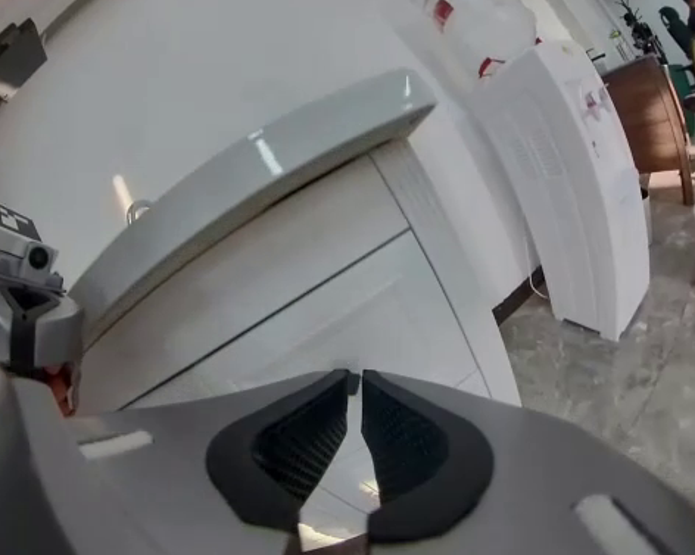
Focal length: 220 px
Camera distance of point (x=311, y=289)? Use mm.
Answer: Point (x=311, y=289) has a depth from the camera of 230 mm.
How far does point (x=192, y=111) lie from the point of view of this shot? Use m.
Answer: Looking through the camera, point (x=192, y=111) is about 0.547 m away.
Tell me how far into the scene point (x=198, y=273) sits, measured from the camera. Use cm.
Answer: In this image, the depth of point (x=198, y=273) is roughly 20.8 cm.
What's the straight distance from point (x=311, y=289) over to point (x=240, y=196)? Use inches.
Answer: The actual distance between point (x=311, y=289) and point (x=240, y=196) is close to 4.5 in.
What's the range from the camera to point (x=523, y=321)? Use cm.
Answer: In camera coordinates, point (x=523, y=321) has a depth of 78.1 cm.
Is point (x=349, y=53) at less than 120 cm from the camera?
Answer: Yes
